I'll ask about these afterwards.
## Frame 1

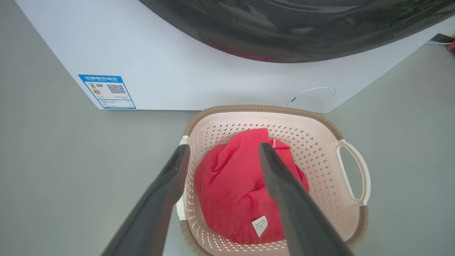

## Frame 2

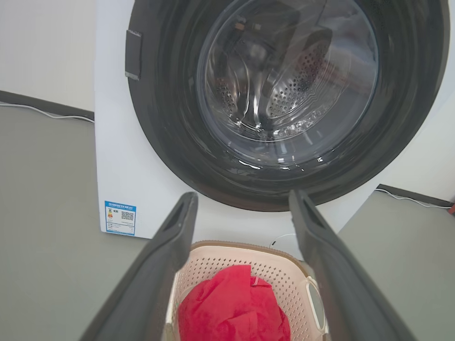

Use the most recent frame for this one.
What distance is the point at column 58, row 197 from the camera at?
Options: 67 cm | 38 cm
67 cm
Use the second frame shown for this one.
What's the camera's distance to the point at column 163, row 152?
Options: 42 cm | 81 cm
42 cm
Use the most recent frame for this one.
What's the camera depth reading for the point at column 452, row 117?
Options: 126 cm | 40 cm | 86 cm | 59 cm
86 cm
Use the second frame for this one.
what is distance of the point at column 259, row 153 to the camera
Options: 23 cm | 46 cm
46 cm
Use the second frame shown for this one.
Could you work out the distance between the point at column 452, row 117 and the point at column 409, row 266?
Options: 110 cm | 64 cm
64 cm
